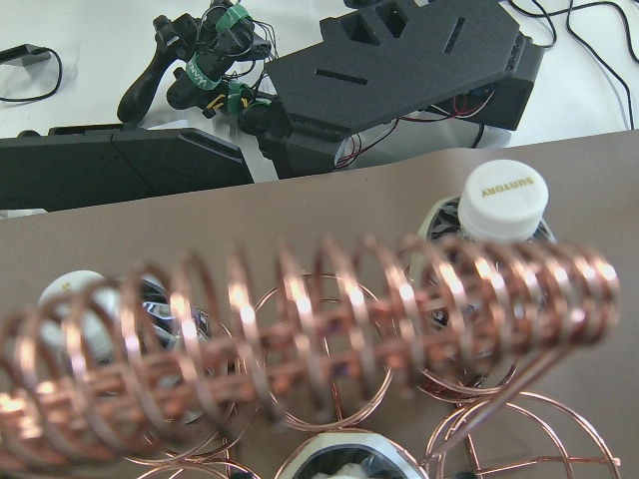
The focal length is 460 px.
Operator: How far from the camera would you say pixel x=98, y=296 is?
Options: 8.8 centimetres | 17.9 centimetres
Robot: 17.9 centimetres
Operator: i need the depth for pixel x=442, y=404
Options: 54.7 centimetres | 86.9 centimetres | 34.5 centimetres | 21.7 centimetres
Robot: 34.5 centimetres
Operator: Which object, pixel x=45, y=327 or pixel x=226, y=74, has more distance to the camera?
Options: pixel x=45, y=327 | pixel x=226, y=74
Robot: pixel x=226, y=74
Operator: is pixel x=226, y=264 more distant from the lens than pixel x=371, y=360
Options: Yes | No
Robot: Yes
